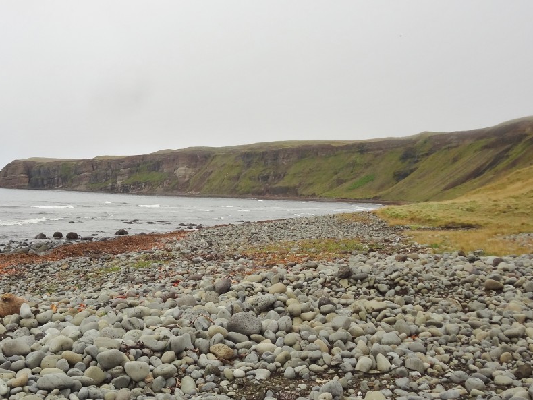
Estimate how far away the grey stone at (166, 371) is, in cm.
545.3
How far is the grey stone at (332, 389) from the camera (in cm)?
498.8
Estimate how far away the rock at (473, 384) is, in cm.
498.4
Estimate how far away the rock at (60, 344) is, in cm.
584.8
